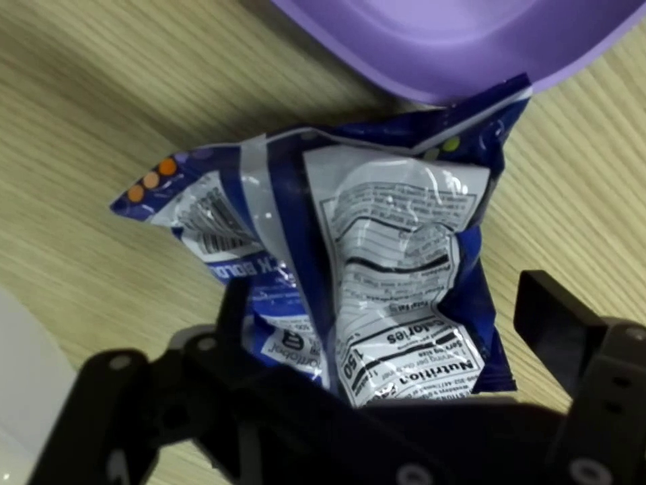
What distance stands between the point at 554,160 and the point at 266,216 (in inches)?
5.30

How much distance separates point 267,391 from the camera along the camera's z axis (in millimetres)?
91

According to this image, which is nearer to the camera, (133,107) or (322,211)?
(322,211)

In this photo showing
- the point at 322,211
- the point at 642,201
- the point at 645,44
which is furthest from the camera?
the point at 642,201

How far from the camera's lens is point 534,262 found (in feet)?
0.771

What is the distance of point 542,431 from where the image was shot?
3.64 inches

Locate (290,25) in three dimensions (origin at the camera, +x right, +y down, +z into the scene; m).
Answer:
(-0.011, -0.074, 0.168)

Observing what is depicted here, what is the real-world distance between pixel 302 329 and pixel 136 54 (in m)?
0.110

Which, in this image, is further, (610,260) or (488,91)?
(610,260)

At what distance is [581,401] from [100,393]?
9.0cm

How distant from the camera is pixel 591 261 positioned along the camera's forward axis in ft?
0.790

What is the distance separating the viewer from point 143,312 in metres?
0.208

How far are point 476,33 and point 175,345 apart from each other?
0.149m

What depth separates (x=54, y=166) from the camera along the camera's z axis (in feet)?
0.569

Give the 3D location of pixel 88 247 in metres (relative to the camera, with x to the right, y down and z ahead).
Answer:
(-0.093, 0.002, 0.190)

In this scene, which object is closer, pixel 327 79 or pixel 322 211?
pixel 322 211

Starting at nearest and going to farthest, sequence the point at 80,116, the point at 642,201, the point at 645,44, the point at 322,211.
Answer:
the point at 322,211 → the point at 80,116 → the point at 645,44 → the point at 642,201

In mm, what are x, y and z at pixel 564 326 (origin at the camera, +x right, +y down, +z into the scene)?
(65, 23, 137)

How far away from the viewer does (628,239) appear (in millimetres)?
239

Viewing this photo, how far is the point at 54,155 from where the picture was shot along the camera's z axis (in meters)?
0.172

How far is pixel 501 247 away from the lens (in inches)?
8.95

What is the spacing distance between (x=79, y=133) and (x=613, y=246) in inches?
9.26

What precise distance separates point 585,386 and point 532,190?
5.38 inches
